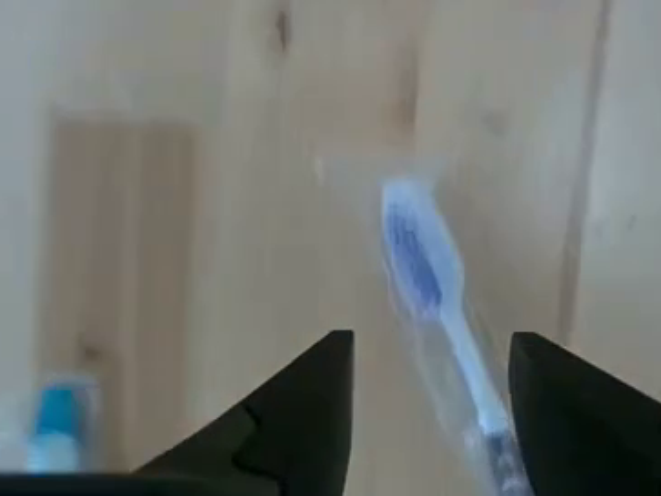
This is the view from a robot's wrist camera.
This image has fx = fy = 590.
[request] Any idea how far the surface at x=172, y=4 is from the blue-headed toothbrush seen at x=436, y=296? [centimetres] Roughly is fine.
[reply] 9 centimetres.
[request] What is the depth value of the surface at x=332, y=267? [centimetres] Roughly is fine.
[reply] 15 centimetres.
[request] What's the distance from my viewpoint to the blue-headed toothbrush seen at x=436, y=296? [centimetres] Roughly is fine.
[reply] 14 centimetres.
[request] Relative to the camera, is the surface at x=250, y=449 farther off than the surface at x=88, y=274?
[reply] No.
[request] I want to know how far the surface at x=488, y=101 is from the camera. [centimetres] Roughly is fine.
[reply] 14 centimetres.
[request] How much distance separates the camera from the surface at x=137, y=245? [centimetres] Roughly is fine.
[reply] 15 centimetres.
